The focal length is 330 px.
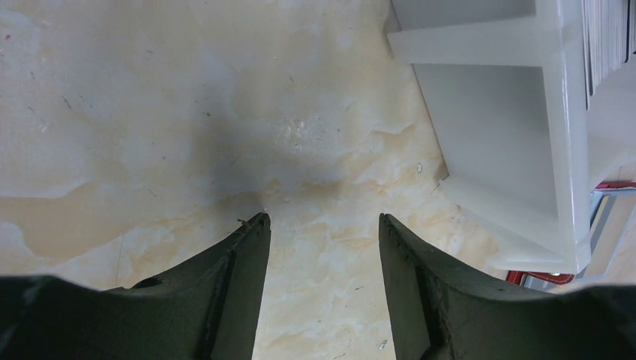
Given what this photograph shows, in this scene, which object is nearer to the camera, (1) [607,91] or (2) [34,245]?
(2) [34,245]

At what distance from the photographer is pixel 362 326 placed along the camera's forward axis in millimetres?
210

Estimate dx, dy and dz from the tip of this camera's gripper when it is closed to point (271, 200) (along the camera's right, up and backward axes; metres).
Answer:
(-0.024, 0.010, -0.003)

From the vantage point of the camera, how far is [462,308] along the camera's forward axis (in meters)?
0.06

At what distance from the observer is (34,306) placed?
3.3 centimetres

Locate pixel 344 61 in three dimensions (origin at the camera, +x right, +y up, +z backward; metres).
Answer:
(0.010, 0.054, -0.146)

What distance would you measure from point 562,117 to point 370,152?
3.37 inches

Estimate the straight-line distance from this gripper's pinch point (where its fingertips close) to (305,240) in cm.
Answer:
2.4

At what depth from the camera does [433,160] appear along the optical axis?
0.19 m

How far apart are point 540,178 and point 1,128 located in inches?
7.51

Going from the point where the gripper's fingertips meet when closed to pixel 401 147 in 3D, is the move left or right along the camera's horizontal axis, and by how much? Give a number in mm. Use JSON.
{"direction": "right", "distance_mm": 43}

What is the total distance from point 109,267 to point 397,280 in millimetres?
114

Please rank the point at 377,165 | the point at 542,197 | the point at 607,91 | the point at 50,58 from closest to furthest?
the point at 50,58 → the point at 542,197 → the point at 377,165 → the point at 607,91

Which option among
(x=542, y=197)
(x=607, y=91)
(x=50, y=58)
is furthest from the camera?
(x=607, y=91)

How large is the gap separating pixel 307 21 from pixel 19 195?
4.87 inches

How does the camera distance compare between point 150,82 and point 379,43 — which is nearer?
point 150,82

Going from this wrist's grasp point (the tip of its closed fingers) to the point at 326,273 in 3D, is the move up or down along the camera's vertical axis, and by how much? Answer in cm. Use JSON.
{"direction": "down", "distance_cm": 3.3}

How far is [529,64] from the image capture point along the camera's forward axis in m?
0.10

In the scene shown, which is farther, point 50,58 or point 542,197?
point 542,197

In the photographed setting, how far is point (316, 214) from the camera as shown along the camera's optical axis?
0.17 meters

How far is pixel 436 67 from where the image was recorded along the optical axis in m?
0.15

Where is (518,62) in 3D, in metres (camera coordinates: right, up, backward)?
(0.059, 0.036, -0.097)

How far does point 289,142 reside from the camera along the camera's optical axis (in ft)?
0.48

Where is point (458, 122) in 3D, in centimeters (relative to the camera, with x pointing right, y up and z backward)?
(6.5, 2.8, -15.5)

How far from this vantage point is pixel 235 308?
9.2 cm

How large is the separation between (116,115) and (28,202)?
43mm
